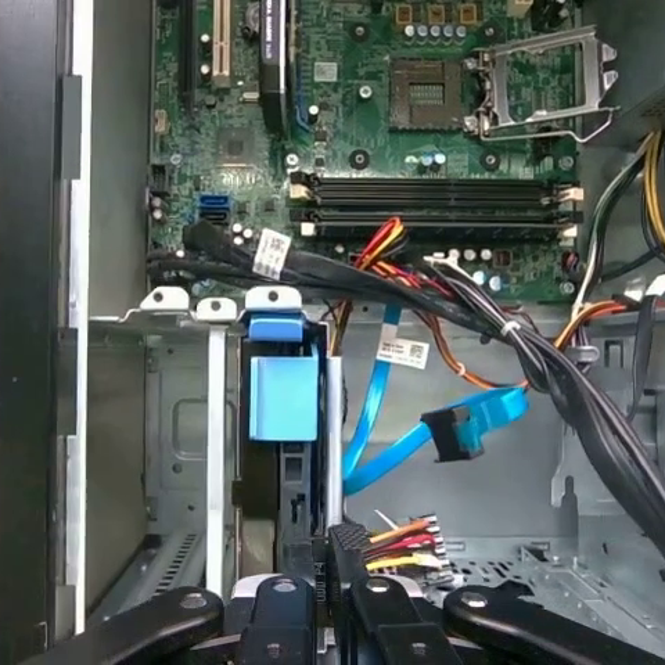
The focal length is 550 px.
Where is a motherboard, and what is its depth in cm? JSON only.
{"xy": [401, 125], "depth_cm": 31.1}
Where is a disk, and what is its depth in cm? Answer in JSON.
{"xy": [283, 396], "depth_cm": 17.2}
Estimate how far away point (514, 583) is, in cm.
28.3
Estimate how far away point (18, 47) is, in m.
0.158
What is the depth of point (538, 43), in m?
0.299
